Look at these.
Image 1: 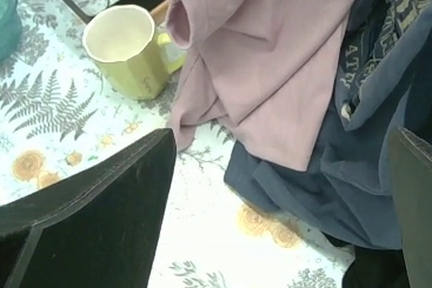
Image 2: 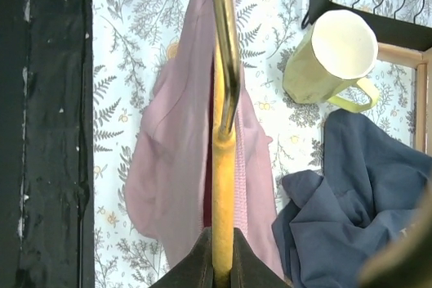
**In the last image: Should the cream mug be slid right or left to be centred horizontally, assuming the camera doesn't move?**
Left

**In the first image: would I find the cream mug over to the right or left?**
Left

